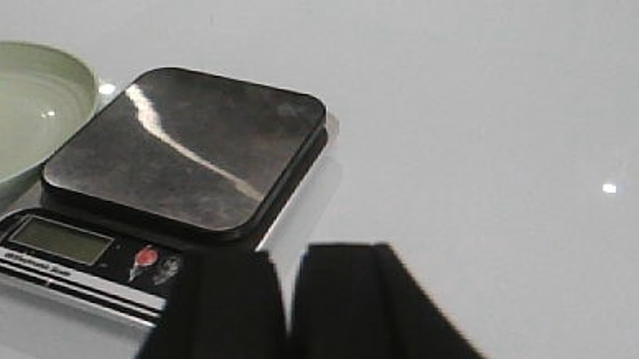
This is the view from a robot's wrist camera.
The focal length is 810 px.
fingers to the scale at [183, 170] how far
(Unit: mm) ~349 millimetres
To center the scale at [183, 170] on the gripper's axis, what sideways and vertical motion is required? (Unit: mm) left by 54 millimetres, then down by 136 millimetres
